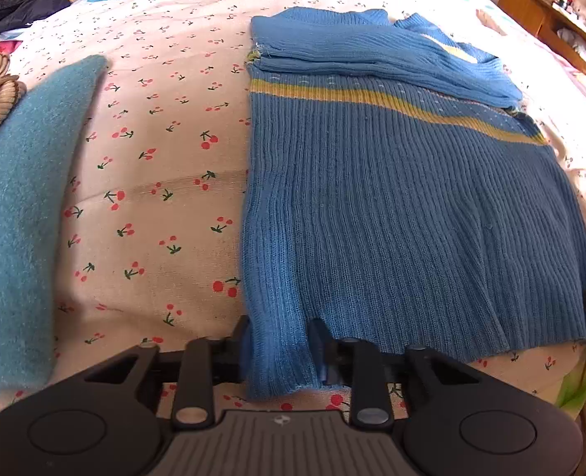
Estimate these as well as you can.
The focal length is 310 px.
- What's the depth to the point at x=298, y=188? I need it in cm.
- Around 18.8 cm
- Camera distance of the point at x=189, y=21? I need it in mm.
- Around 326 mm
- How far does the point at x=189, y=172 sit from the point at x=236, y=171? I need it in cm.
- Around 3.2 cm
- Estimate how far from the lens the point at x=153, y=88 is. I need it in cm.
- Around 24.9 cm
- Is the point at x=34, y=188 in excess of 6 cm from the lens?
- Yes
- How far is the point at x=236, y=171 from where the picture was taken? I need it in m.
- Around 0.198 m
